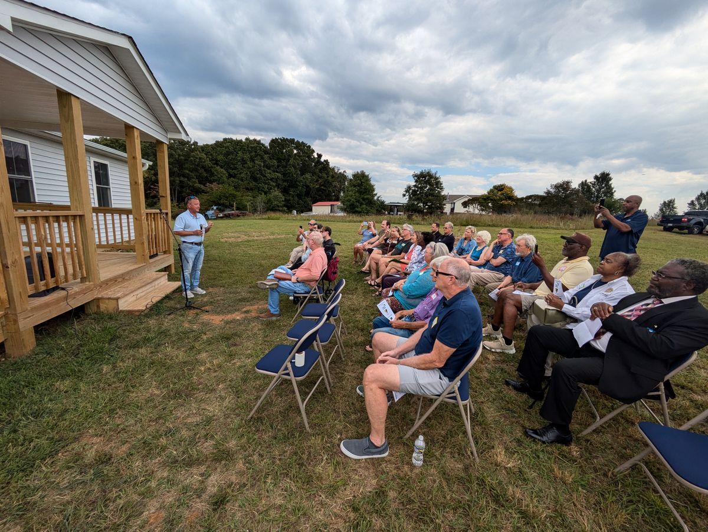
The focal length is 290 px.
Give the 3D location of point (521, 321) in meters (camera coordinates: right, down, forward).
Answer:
(2.84, 0.94, 4.93)

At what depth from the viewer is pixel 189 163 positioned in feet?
135

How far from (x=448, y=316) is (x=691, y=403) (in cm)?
294

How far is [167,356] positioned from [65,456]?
1438mm

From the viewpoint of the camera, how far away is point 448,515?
1.88m

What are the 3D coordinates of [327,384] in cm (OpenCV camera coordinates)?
(-27, 122, 300)

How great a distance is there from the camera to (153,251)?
6.46 m

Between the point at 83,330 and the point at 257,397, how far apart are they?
9.35 feet

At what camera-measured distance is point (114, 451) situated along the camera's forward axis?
2238 mm

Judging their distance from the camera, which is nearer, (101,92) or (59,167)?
(101,92)

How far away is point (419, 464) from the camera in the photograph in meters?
2.21

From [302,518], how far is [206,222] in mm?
5835

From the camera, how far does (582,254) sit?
352 centimetres

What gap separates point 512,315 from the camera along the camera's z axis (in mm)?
3787

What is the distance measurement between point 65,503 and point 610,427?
166 inches

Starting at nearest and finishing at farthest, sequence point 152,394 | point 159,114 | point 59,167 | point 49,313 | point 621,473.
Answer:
point 621,473 < point 152,394 < point 49,313 < point 159,114 < point 59,167

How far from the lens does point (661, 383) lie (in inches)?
87.7

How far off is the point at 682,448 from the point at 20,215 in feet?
20.4

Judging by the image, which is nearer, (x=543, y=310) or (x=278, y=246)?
(x=543, y=310)

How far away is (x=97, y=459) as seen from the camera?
2.16 metres

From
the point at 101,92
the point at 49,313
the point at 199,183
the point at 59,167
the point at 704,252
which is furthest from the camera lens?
the point at 199,183

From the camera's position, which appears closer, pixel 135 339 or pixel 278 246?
pixel 135 339

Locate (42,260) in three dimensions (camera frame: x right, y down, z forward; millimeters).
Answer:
(-3818, -72, 3559)
